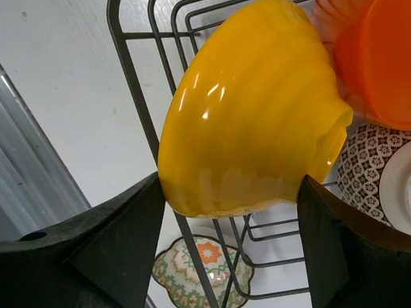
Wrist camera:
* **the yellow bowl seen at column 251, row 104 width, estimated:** 8.8 cm
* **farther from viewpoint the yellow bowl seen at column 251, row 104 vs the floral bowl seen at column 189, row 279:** the floral bowl
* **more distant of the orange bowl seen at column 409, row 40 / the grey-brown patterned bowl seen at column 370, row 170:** the grey-brown patterned bowl
